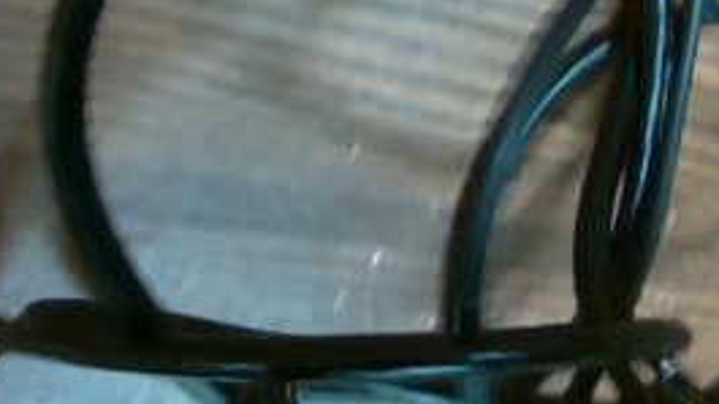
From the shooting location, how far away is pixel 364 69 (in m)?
0.159

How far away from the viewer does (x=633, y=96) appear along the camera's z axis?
165mm

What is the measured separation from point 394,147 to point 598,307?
0.054m

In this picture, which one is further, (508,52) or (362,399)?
(362,399)

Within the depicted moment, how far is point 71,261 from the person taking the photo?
164mm

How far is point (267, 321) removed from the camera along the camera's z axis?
17.5 cm

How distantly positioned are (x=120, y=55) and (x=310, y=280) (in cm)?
5.4

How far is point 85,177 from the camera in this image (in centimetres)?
15.8

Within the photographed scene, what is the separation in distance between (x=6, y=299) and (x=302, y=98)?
0.061 meters

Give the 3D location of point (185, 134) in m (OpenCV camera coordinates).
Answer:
(-0.029, -0.012, 0.158)

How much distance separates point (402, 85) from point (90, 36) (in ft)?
0.174

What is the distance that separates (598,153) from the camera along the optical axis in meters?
0.171

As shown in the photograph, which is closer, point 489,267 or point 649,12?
point 649,12

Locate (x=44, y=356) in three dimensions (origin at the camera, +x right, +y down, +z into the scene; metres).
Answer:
(-0.055, 0.027, 0.169)

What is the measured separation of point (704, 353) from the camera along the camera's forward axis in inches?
7.85

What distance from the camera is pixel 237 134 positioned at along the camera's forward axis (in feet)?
0.525

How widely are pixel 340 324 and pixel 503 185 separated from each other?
4.2 cm

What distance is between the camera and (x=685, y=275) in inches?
7.48

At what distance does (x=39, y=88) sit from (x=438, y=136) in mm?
69

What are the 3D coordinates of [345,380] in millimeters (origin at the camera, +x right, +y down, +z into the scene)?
(-2, 34, 175)
